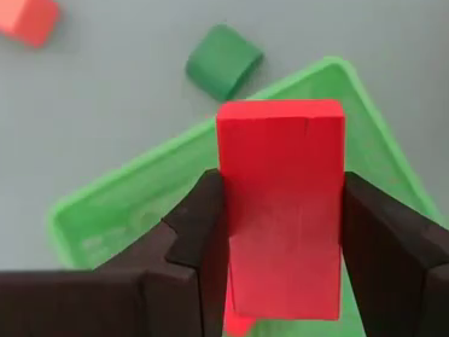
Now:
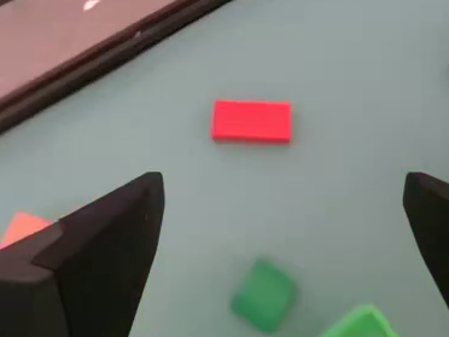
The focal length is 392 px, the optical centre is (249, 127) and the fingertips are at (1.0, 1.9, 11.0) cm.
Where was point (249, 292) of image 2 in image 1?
[205, 54]
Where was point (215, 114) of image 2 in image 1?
out of view
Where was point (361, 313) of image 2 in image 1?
[325, 63]
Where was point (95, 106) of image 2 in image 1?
out of view
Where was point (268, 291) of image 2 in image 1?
[226, 55]
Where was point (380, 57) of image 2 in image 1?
out of view
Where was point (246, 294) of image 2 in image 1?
[201, 56]
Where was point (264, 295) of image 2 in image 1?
[223, 59]
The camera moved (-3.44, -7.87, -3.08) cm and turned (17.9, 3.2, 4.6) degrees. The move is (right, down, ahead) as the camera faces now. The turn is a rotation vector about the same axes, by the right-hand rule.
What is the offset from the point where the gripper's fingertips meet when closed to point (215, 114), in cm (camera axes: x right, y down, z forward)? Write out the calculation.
In image 1: out of view, so can't triangulate
Depth ~ 30.3 cm
Right of the camera = (x - centre x) * depth / focal length = (215 - 249) * 30.3 / 392 = -2.6 cm
Down from the camera = (y - centre y) * depth / focal length = (114 - 127) * 30.3 / 392 = -1.0 cm
Offset = (right, down, depth) - fingertips = (-2.6, -1.0, 30.3) - (1.0, 1.9, 11.0) = (-3.6, -2.9, 19.3) cm
Between the fingers? no
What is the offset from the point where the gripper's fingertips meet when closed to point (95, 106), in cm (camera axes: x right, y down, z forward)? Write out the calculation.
In image 1: out of view, so can't triangulate
Depth ~ 32.0 cm
Right of the camera = (x - centre x) * depth / focal length = (95 - 249) * 32.0 / 392 = -12.6 cm
Down from the camera = (y - centre y) * depth / focal length = (106 - 127) * 32.0 / 392 = -1.7 cm
Offset = (right, down, depth) - fingertips = (-12.6, -1.7, 32.0) - (1.0, 1.9, 11.0) = (-13.6, -3.6, 21.0) cm
Between the fingers? no
